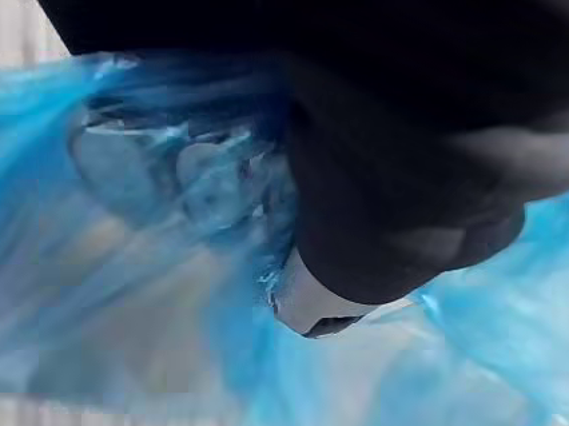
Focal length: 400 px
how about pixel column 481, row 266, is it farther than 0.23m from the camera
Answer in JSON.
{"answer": false}
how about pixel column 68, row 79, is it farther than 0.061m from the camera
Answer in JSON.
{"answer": true}
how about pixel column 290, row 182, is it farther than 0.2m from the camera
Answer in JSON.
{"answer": false}
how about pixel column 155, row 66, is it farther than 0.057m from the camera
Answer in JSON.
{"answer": true}
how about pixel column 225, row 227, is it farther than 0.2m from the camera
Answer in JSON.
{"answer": false}
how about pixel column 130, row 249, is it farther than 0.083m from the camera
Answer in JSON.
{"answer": true}
